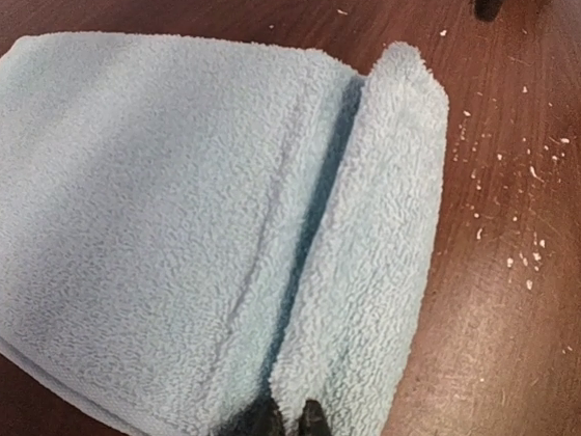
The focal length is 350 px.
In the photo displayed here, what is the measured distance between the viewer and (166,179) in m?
0.12

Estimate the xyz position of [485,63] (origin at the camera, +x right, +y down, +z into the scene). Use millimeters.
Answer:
(123, -99, 185)

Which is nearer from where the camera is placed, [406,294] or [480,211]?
[406,294]

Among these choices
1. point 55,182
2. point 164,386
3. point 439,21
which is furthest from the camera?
point 439,21

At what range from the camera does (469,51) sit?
0.621 feet

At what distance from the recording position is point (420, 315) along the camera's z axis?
11.8 centimetres

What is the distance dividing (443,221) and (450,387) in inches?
2.59

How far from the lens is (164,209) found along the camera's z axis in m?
0.11

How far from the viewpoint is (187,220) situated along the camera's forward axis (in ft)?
0.37

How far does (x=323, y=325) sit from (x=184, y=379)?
43mm

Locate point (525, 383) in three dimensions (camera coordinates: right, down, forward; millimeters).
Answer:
(93, 64, 105)

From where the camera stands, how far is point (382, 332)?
3.80 inches

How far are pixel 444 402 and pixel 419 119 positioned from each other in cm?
10.4

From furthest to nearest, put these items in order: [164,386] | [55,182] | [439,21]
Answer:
[439,21]
[55,182]
[164,386]

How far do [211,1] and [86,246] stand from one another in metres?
0.19

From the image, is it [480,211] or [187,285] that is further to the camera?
[480,211]

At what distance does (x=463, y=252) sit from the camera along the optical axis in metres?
0.13

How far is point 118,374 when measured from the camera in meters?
0.09

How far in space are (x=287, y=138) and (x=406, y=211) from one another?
0.05 metres

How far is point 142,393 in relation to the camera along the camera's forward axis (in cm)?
8.7

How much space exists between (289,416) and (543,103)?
223 millimetres

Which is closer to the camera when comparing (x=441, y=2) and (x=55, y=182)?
(x=55, y=182)

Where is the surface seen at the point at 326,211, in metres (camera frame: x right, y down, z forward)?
(0.011, -0.002, 0.107)
